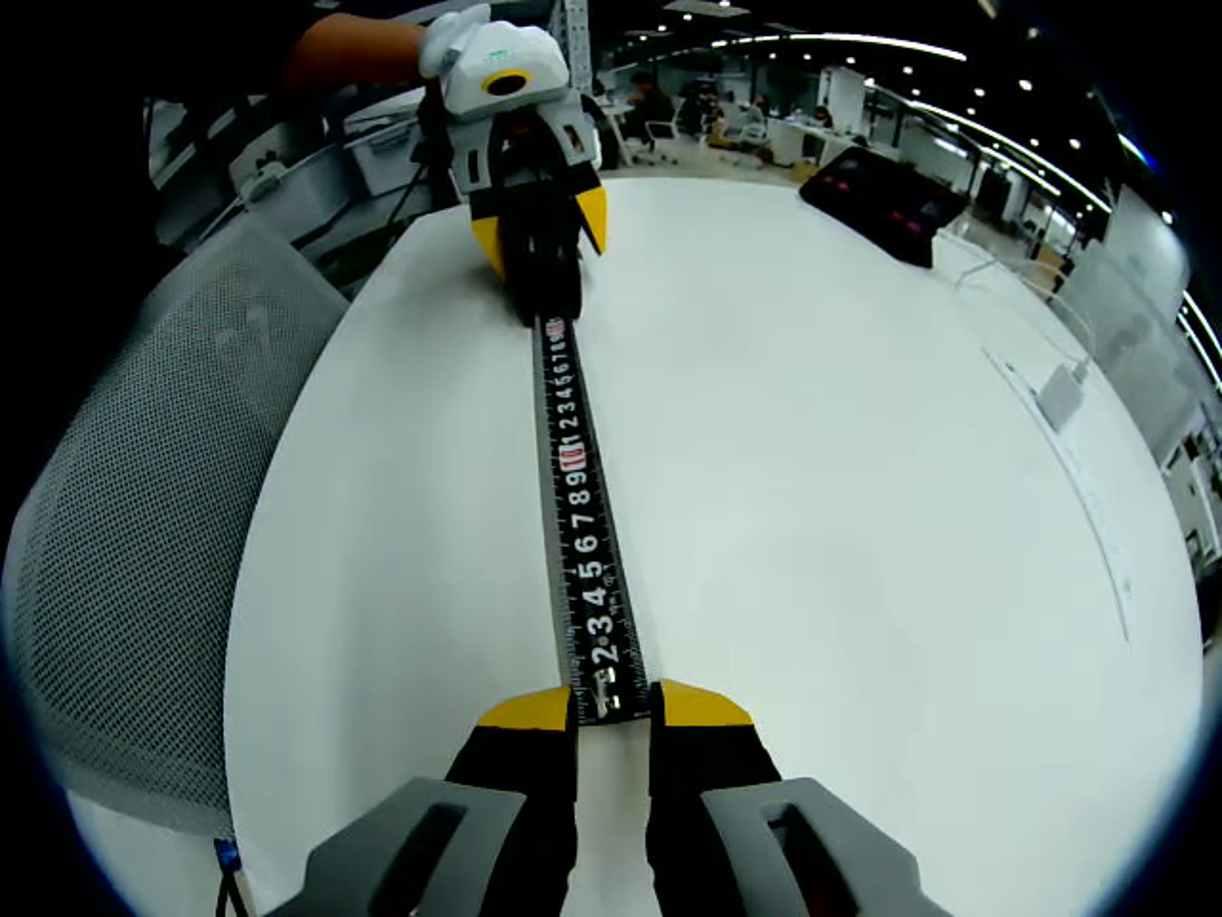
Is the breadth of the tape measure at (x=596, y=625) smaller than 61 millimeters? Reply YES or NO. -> YES
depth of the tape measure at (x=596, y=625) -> ~0.129 meters
